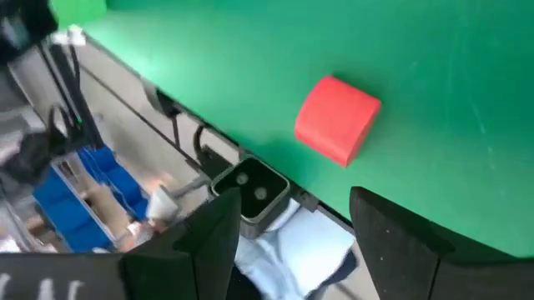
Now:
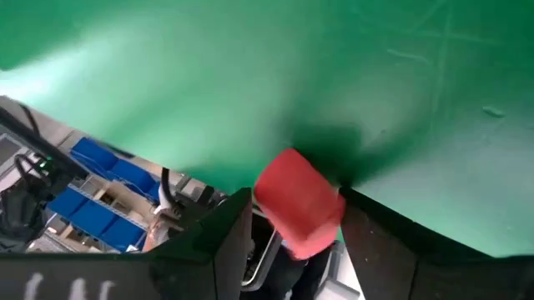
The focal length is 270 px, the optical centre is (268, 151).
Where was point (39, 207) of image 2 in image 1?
[50, 158]
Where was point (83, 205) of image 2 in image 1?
[63, 198]
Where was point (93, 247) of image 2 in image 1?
[51, 246]
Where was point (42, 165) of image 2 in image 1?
[71, 122]
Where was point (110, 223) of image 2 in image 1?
[82, 225]
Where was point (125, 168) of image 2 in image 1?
[120, 176]
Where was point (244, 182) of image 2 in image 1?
[274, 142]
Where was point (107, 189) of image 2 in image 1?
[90, 194]
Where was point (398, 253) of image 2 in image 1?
on the gripper
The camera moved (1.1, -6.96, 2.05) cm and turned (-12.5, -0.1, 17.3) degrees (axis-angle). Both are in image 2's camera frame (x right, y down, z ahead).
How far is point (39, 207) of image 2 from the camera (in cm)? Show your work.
Same point in image 1: (50, 158)
Lens distortion: small
Without the rotation = (50, 158) rotated by (12.5, 0.1, -17.3) degrees = (56, 164)
Disparity in y = 164 − 207 = -43 px
Pixels from centre = 164 − 151 = 13 px
Depth = (focal length × move down − pixels from centre × move ahead) ÷ disparity = (270 × (-6.96) − 13 × 2.05) ÷ (-43) = (-1879.2 − 26.65) ÷ (-43) = -1905.85 ÷ (-43) = 44.3 cm
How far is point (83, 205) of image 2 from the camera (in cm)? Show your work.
Same point in image 1: (63, 198)
Lens distortion: small
Without the rotation = (63, 198) rotated by (12.5, 0.1, -17.3) degrees = (85, 196)
Disparity in y = 196 − 205 = -9 px, too small to triangulate
Depth ≈ 227.4 cm
